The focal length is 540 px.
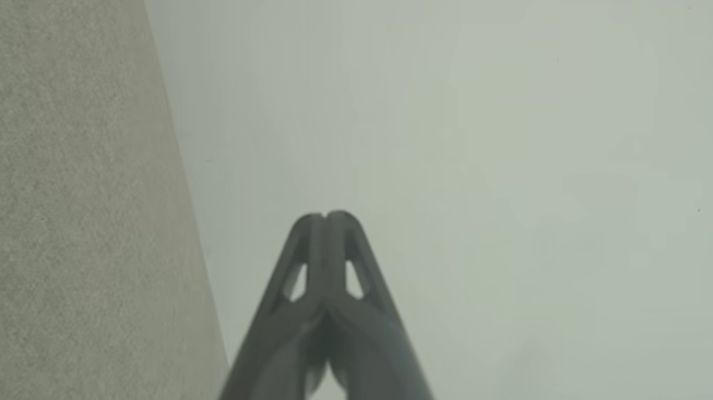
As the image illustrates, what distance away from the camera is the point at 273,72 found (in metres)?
0.610

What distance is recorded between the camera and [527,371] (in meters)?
0.880

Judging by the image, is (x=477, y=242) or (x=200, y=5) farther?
(x=477, y=242)

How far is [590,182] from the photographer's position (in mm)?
682

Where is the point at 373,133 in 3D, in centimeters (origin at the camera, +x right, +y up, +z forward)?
(2.2, 8.2, 65.3)

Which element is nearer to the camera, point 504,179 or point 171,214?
point 171,214

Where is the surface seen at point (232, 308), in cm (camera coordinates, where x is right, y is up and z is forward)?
(-19.1, -16.8, 82.4)

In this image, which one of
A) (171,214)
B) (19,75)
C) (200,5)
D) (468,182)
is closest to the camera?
(19,75)

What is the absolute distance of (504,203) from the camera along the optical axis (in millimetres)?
705

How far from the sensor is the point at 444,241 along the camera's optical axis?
29.32 inches

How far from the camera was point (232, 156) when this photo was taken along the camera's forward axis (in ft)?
2.218

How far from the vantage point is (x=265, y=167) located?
2.246 ft

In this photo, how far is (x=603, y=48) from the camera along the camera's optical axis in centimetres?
58.5

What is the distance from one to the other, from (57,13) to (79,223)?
9.3 centimetres

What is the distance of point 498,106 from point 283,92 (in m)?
0.253

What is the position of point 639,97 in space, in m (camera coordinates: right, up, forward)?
(0.329, 0.120, 0.616)

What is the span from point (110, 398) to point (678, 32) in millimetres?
629

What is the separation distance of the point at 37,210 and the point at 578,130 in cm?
59.0

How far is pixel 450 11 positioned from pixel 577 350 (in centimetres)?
57.7

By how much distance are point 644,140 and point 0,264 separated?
0.667 meters

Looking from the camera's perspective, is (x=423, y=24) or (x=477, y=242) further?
(x=477, y=242)

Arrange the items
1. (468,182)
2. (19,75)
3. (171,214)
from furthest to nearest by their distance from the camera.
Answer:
(468,182) > (171,214) > (19,75)

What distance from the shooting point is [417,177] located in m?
0.686
